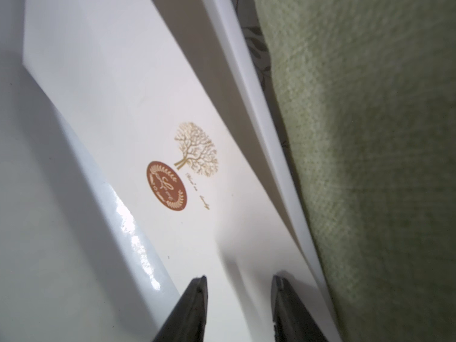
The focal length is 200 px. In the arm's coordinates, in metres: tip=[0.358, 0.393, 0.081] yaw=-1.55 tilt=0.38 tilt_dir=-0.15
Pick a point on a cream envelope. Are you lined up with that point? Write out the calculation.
Cream envelope: at (106, 62)
Spot straight below the gripper: (238, 281)
Gap right in the picture ≈ -0.063 m
Gap up in the picture ≈ 0.100 m
Picture right, in the arm's axes = (cos(yaw), sin(yaw)) = (cos(-1.55), sin(-1.55)) = (0.021, -1.000)
Picture up, in the arm's axes = (-sin(yaw), cos(yaw)) = (1.000, 0.021)
Move = gap right × picture right + gap up × picture up = -0.063 × (0.021, -1.000) + 0.100 × (1.000, 0.021) = (0.099, 0.065) m
New position = tip + move = (0.358, 0.393) + (0.099, 0.065) = (0.457, 0.458) m
Distance to move = √(0.099² + 0.065²) = 0.118 m
Lined up (within 0.02 m)? 0.118 ≥ 0.02, so no
